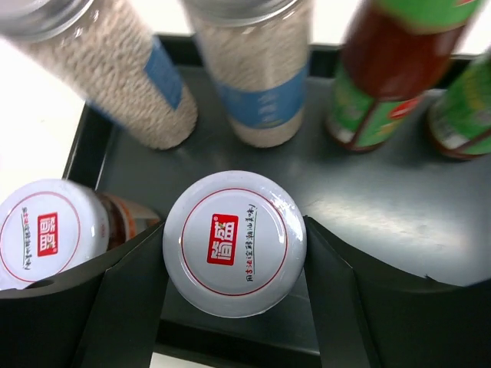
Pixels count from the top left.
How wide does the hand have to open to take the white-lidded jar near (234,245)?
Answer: 5.9 centimeters
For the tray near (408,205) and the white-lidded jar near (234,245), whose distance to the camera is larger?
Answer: the tray
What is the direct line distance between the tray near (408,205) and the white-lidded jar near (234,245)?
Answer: 15.9 centimeters
